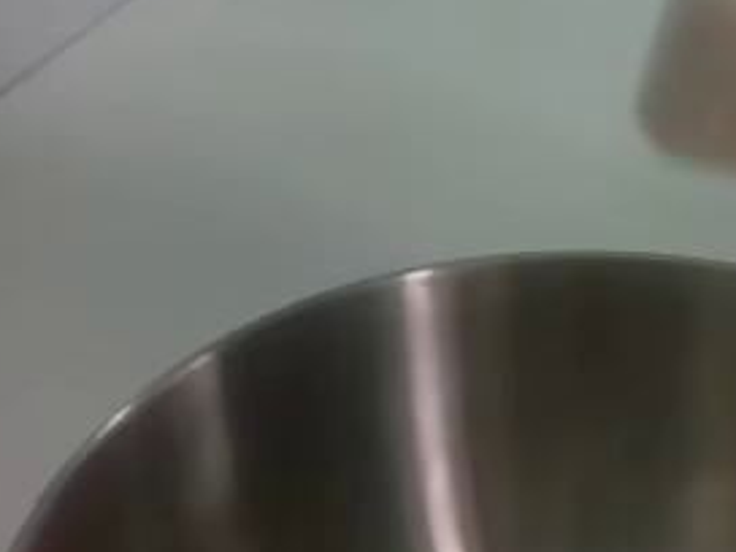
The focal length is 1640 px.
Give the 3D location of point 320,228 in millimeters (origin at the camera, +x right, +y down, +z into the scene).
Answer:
(-16, -16, 554)

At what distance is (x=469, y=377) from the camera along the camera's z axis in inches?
14.90

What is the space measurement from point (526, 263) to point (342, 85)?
11.01 inches

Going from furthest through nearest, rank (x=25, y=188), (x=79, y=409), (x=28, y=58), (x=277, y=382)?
(x=28, y=58) → (x=25, y=188) → (x=79, y=409) → (x=277, y=382)

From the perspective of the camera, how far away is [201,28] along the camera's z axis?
0.685 metres

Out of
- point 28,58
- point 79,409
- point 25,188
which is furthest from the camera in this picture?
point 28,58

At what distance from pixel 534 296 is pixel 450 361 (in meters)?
0.024

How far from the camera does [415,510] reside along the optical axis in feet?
1.249

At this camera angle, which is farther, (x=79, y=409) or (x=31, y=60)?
(x=31, y=60)

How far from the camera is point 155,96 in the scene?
635 mm

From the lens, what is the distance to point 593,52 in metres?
0.658

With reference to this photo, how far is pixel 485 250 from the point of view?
54.0cm

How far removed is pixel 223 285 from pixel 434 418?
6.43 inches

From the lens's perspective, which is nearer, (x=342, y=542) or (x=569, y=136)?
(x=342, y=542)

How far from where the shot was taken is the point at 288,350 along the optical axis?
0.358 meters

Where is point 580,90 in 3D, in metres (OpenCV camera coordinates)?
(0.082, -0.072, 0.631)

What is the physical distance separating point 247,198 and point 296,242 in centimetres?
3.4

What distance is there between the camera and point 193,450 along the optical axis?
343 mm

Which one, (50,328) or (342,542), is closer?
(342,542)

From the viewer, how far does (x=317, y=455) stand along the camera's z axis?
14.38 inches

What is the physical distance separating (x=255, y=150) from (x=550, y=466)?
24.6cm

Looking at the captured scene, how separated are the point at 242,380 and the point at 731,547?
12.2 cm

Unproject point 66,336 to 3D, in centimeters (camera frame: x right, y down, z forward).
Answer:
(-9.2, 1.8, 50.7)
